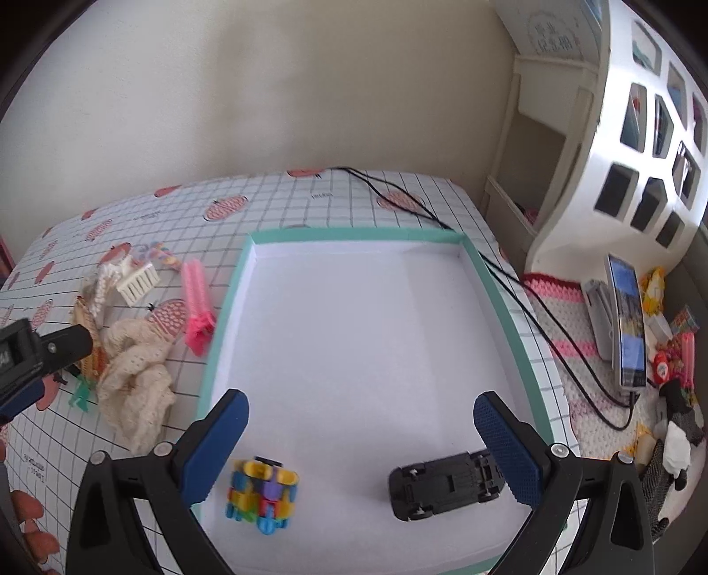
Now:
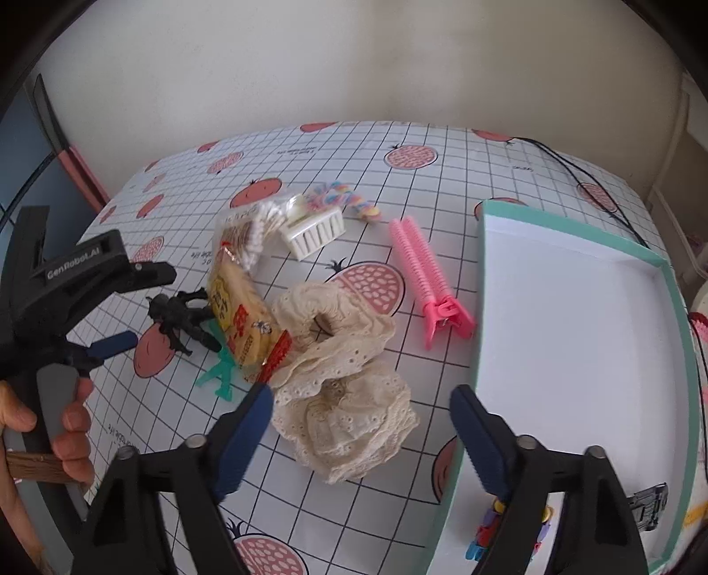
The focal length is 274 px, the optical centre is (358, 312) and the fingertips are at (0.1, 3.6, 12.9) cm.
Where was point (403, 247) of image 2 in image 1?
[186, 283]
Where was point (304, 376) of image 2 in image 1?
[109, 377]
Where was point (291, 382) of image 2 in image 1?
[104, 383]
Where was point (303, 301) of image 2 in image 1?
[117, 330]
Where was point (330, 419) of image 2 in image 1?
[125, 403]
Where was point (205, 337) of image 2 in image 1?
[72, 368]
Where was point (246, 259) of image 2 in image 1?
[93, 308]
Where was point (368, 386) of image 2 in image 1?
[143, 378]
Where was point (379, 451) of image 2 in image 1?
[151, 423]
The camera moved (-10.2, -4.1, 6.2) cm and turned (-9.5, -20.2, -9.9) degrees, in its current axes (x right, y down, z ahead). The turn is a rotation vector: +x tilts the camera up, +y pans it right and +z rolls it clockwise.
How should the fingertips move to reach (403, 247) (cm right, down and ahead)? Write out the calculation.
Match in image 1: (186, 283)
Lens distortion: too large to triangulate
Depth by eye ≈ 19.2 cm
Right of the camera ≈ 3.3 cm
Down from the camera ≈ -4.7 cm
Offset = (right, down, depth) − fingertips = (3.3, -4.7, 19.2) − (0.1, 3.6, 12.9) = (3.2, -8.3, 6.3) cm
Between the fingers? no
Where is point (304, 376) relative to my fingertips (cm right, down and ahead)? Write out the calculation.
Match in image 1: (109, 377)
Lens distortion: too large to triangulate
Depth by eye ≈ 13.4 cm
Right of the camera ≈ -2.7 cm
Down from the camera ≈ 3.3 cm
Offset = (right, down, depth) − fingertips = (-2.7, 3.3, 13.4) − (0.1, 3.6, 12.9) = (-2.8, -0.3, 0.5) cm
Between the fingers? maybe
